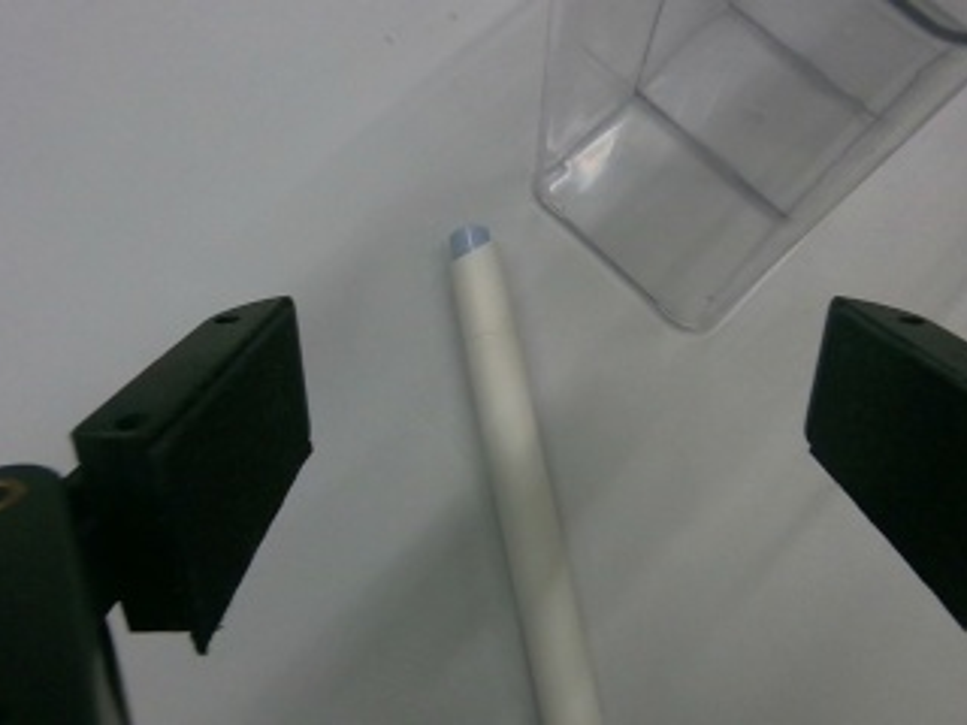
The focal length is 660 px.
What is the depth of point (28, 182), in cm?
17.4
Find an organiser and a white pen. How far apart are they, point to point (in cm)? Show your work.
Organiser: at (763, 137), depth ≈ 18.1 cm
White pen: at (518, 466), depth ≈ 14.5 cm
Difference across the image ≈ 10.9 cm
Depth difference = 18.1 - 14.5 = 3.6 cm
Straight-line distance = √(difference across the image² + depth difference²) = √(10.9² + 3.6²) = 11.5 cm
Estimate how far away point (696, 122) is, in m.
0.182
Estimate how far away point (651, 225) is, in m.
0.173
